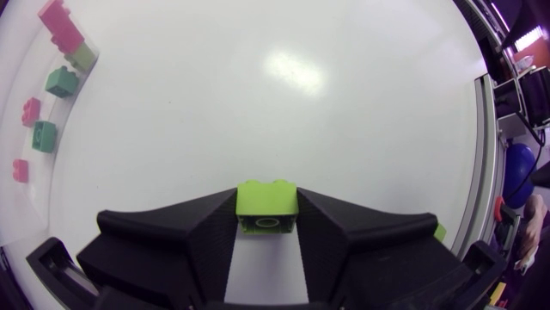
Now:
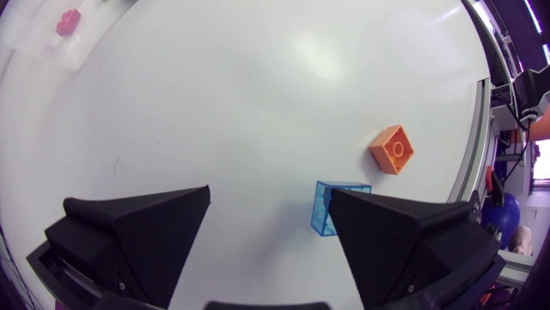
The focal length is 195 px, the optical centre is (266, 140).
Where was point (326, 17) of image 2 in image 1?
[247, 129]
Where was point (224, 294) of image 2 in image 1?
out of view
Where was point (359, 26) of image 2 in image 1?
[302, 117]
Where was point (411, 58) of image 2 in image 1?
[391, 125]
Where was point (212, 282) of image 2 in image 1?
out of view
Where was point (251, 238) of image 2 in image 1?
out of view
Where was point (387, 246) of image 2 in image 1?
on the gripper
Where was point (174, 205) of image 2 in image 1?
on the gripper
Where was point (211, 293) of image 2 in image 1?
out of view
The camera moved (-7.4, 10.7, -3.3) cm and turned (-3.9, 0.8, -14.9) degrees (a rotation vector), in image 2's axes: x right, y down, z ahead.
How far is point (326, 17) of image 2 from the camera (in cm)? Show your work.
Match in image 1: (247, 129)
Lens distortion: too large to triangulate
Depth by eye ≈ 16.6 cm
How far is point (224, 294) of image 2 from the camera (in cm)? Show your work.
Match in image 1: out of view, so can't triangulate
Depth by eye ≈ 13.5 cm
